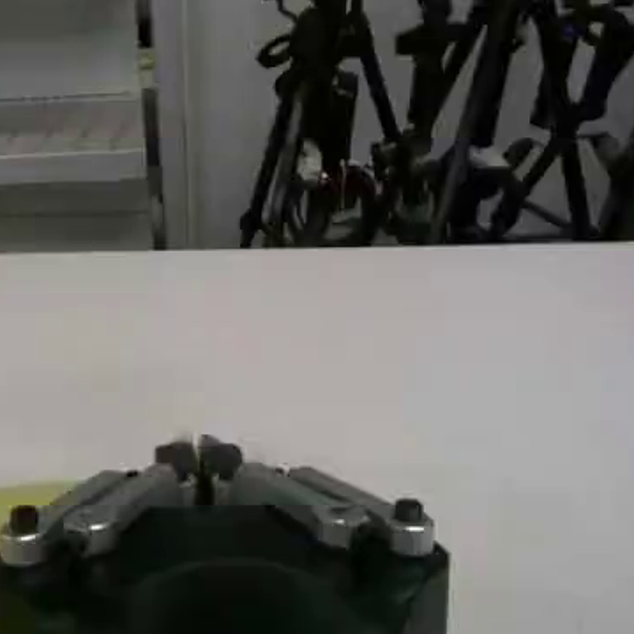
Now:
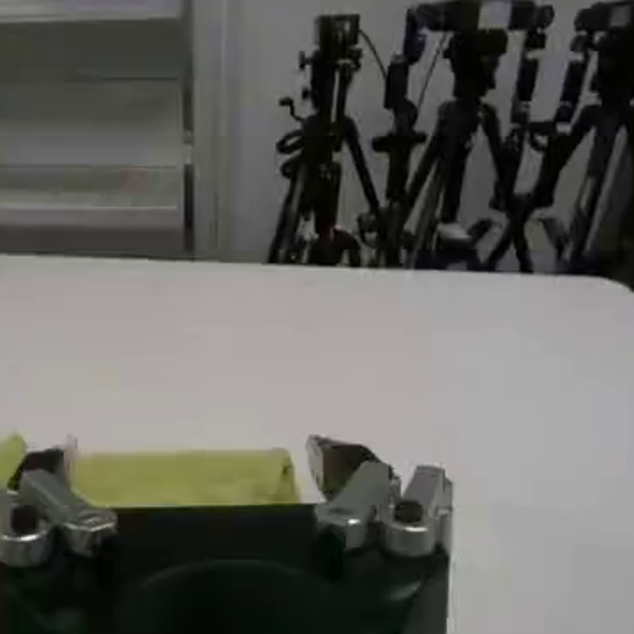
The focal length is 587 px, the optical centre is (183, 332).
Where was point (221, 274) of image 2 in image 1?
[236, 279]
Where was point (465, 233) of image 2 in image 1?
[502, 160]
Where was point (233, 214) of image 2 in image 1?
[205, 149]
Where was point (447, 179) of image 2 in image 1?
[486, 88]
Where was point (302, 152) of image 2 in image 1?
[295, 64]
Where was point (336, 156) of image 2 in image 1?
[346, 64]
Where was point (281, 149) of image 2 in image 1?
[264, 61]
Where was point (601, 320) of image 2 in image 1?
out of view
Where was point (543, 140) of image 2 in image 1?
[597, 30]
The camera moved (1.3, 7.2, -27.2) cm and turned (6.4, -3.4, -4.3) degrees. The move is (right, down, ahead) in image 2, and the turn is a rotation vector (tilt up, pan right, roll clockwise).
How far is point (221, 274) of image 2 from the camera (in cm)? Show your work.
Same point in image 1: (236, 279)
Lens distortion: small
Without the rotation = (236, 279) rotated by (-6.4, 3.4, 4.3) degrees = (272, 350)
Parallax in y = 350 - 274 = 76 px
Pixels from centre = 350 - 332 = 18 px
Depth = (focal length · move down - pixels from centre · move ahead) / parallax = (587 · 7.2 - 18 · (-27.2)) / 76 = (4226.4 - (-489.6)) / 76 = 4716 / 76 = 62.1 cm
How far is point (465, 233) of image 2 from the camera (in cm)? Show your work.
Same point in image 1: (502, 160)
Lens distortion: small
Without the rotation = (502, 160) rotated by (-6.4, 3.4, 4.3) degrees = (550, 250)
Parallax in x = 550 - 465 = 85 px
Pixels from centre = 550 - 183 = 367 px
Depth = (focal length · move right - pixels from centre · move ahead) / parallax = (587 · 1.3 - 367 · (-27.2)) / 85 = (763.1 - (-9982.4)) / 85 = 10745.5 / 85 = 126.4 cm
